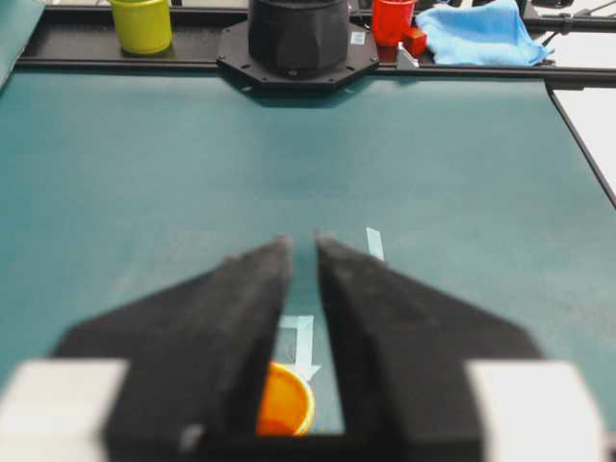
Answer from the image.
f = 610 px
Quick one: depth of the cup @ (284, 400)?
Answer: Approx. 382 mm.
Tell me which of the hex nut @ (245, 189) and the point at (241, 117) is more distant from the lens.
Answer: This photo doesn't show any hex nut.
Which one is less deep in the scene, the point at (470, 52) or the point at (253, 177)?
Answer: The point at (253, 177).
